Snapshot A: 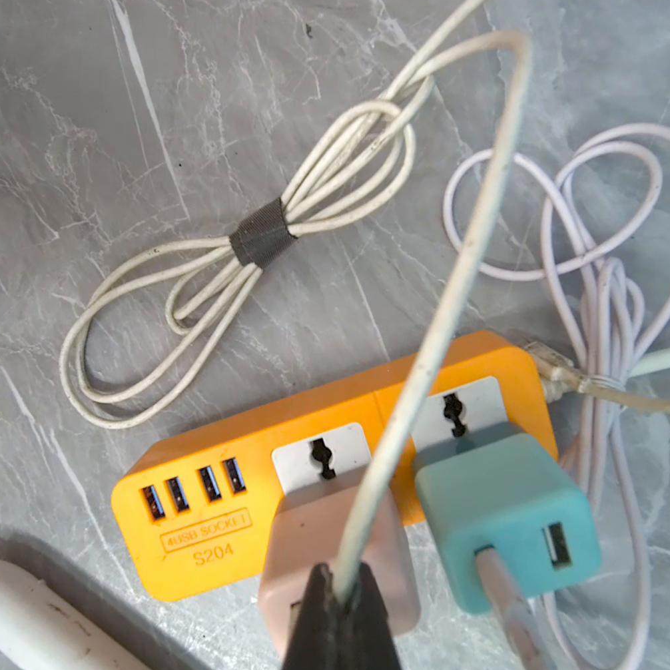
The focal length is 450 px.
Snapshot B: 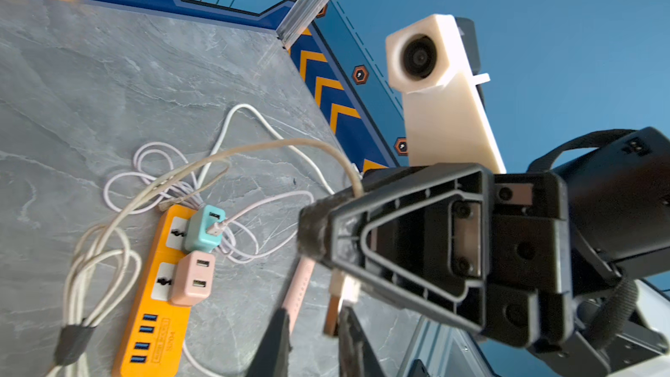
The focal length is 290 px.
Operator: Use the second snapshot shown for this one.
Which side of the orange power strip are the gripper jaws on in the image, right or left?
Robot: Right.
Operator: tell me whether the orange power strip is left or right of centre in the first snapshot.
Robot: Left.
